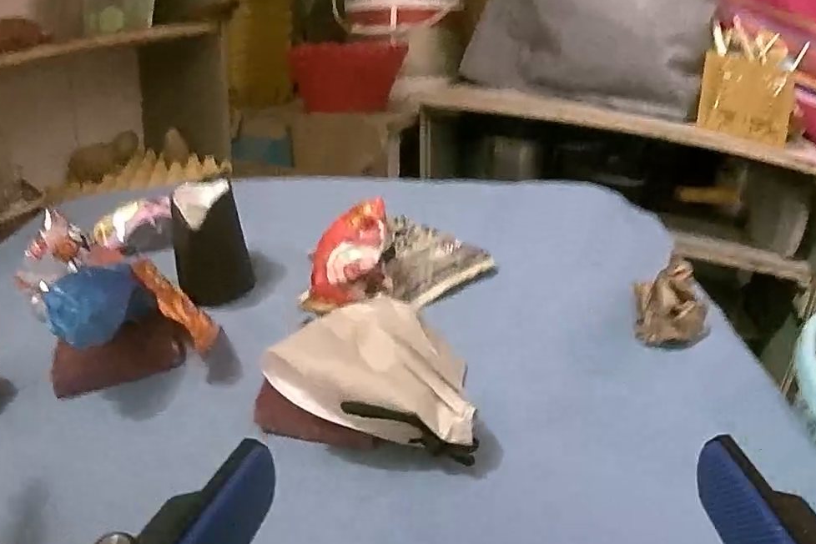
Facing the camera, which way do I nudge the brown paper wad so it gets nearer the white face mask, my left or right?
Right
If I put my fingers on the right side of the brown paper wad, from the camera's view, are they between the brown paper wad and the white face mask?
No
